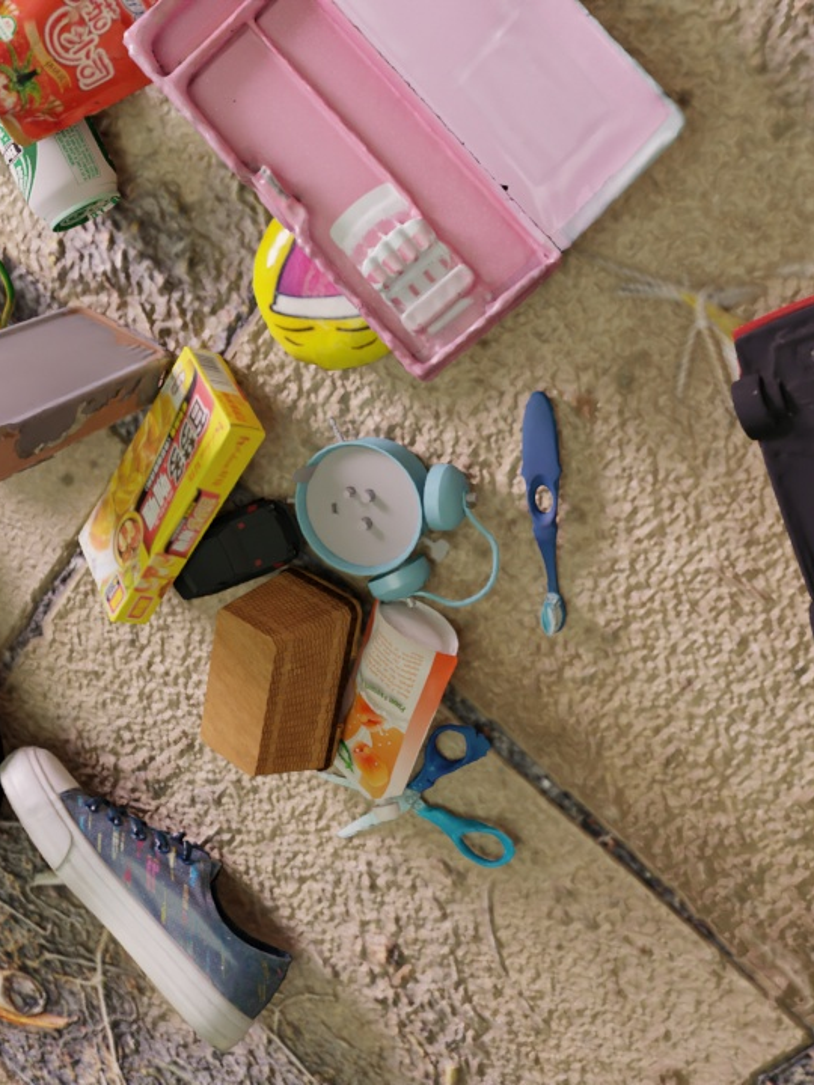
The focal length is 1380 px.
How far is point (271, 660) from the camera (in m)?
0.761
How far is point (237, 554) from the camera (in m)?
0.787
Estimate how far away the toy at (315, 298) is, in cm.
72.0
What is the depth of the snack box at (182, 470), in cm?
79.6
